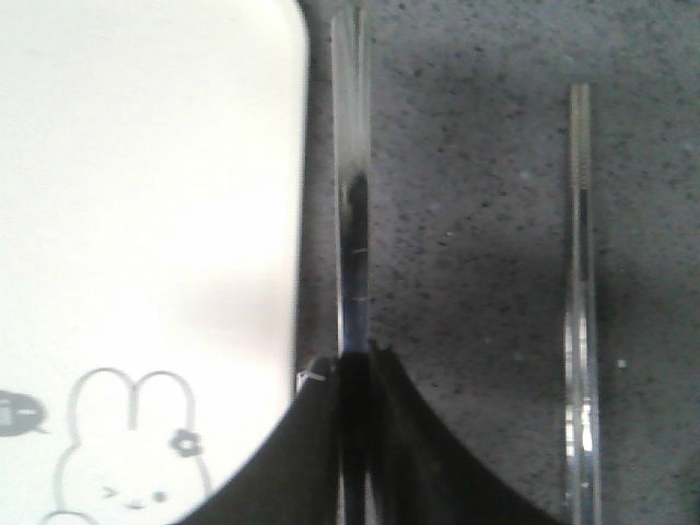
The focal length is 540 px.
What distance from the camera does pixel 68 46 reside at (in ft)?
0.688

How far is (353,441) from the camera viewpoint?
0.109 m

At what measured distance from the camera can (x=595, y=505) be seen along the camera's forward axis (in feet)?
0.682

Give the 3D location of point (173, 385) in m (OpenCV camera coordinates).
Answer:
(-0.067, 0.053, 0.210)

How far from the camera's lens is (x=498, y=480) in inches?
2.76

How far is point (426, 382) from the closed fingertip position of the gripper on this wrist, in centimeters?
9.9

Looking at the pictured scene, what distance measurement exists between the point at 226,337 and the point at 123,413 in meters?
0.050

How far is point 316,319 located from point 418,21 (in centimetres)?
12.3

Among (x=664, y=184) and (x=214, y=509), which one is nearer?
(x=214, y=509)

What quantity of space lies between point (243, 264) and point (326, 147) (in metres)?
0.056

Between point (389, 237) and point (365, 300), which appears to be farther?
point (389, 237)

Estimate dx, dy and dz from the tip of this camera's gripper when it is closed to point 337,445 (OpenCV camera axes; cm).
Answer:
(-0.5, 0.2, -2.3)

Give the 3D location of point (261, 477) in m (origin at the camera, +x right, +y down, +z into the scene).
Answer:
(-0.011, 0.030, 0.072)

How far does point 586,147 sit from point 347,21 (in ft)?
0.426

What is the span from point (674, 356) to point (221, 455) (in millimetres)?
178

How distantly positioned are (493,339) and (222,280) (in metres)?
0.108

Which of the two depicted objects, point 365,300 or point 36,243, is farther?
point 36,243

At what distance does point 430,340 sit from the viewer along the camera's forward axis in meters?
0.210

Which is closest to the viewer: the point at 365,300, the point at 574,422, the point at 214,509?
the point at 214,509

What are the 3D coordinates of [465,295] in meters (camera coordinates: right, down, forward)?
(0.046, 0.018, 0.210)

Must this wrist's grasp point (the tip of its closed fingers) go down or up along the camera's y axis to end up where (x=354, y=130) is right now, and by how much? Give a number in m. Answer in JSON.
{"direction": "up", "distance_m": 0.057}

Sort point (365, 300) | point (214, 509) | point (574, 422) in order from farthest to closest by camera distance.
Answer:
point (574, 422) → point (365, 300) → point (214, 509)

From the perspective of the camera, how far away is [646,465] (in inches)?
8.19

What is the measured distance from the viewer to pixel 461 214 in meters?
0.210

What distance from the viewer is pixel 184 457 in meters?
0.209

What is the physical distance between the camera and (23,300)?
0.691 ft

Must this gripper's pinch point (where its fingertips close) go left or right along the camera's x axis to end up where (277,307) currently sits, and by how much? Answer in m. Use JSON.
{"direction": "left", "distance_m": 0.030}
